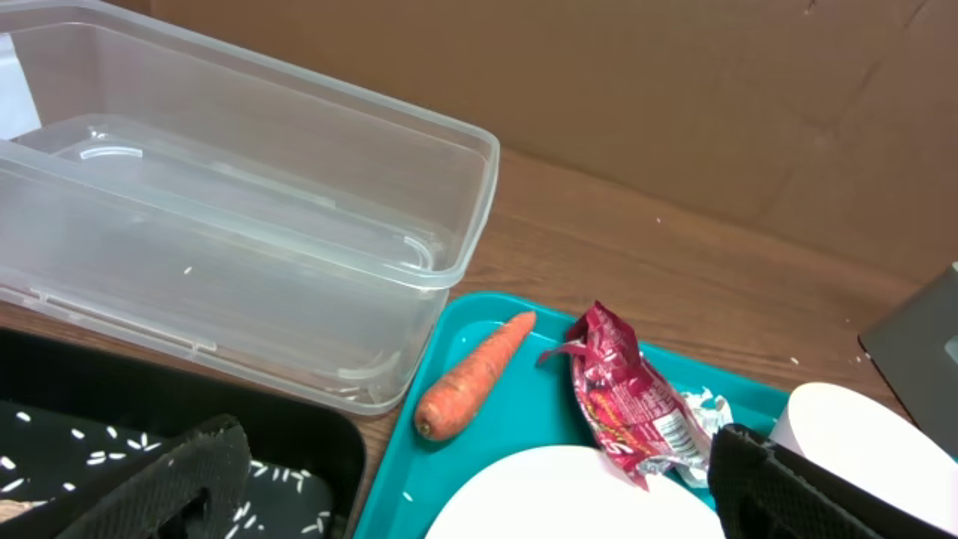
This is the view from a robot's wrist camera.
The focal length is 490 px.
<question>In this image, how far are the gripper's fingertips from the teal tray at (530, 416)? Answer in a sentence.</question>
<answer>The separation between the fingertips and the teal tray at (530, 416) measures 21.1 centimetres.</answer>
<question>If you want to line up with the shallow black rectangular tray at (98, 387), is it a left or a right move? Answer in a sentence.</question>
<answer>From the hand's current position, the shallow black rectangular tray at (98, 387) is to the left.</answer>
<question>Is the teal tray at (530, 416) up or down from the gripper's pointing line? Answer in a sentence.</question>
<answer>For pointing at the teal tray at (530, 416), the required vertical shift in gripper coordinates is down.</answer>
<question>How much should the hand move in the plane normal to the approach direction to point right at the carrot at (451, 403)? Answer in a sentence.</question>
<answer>To center the carrot at (451, 403) on the tool axis, the gripper moves 1.4 centimetres to the left and 10.0 centimetres down.</answer>
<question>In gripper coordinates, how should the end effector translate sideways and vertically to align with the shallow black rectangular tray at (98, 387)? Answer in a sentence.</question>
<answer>Aligning the claw with the shallow black rectangular tray at (98, 387) in gripper coordinates takes 16.8 centimetres to the left and 6.7 centimetres down.</answer>
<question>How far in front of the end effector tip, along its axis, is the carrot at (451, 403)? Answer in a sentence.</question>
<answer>Measured along the approach axis, the fingertips are short of the carrot at (451, 403) by 12.5 centimetres.</answer>
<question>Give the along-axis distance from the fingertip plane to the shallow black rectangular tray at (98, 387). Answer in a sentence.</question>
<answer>Depth-wise, along the approach, the shallow black rectangular tray at (98, 387) lies in front of the fingers by 9.7 centimetres.</answer>
